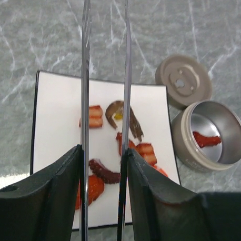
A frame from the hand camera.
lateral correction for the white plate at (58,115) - left: 7.2 centimeters
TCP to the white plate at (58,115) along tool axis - 11.5 centimeters
